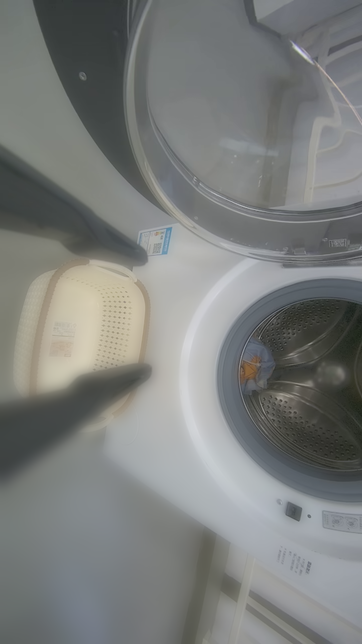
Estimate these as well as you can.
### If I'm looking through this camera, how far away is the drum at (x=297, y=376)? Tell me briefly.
Roughly 68.9 cm from the viewpoint.

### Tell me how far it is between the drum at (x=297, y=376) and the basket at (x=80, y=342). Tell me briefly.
Around 57.6 cm, point to point.

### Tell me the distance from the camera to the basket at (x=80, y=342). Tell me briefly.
Approximately 54.1 cm.

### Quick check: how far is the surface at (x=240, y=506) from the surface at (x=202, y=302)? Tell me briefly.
That's roughly 35.0 cm.

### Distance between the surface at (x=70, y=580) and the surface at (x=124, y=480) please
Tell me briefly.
About 24.8 cm, straight-line.

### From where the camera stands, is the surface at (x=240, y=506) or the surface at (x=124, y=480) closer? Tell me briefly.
The surface at (x=240, y=506) is in front.

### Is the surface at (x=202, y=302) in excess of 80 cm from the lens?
No.

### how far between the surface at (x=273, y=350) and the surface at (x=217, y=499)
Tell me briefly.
Around 42.4 cm, point to point.

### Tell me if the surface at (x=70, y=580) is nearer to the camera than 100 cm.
Yes.

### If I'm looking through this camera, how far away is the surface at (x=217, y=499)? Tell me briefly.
It's 40.8 cm away.

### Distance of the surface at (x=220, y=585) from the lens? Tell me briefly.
124.0 cm.

